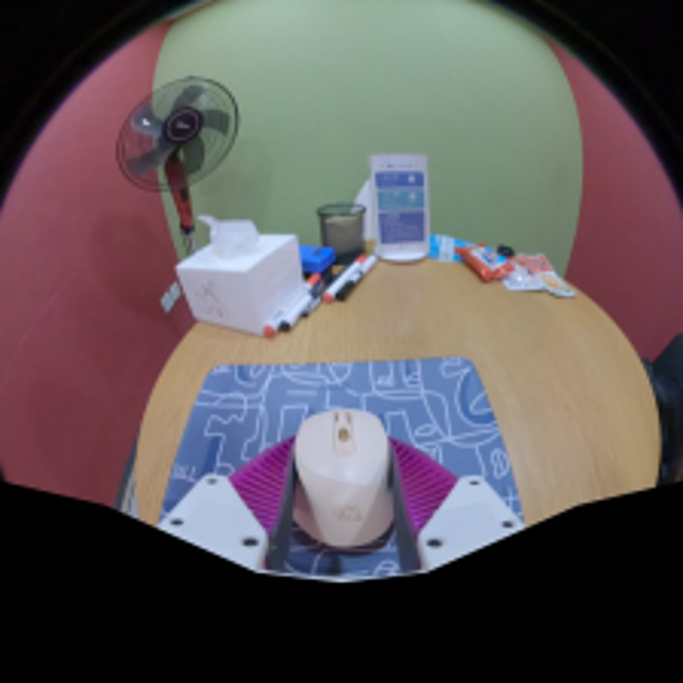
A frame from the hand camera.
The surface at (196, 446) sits 20.9 centimeters from the camera.
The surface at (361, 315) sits 35.4 centimeters from the camera.
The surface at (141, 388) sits 101.3 centimeters from the camera.
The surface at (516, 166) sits 88.0 centimeters from the camera.
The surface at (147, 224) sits 97.5 centimeters from the camera.
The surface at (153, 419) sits 23.4 centimeters from the camera.
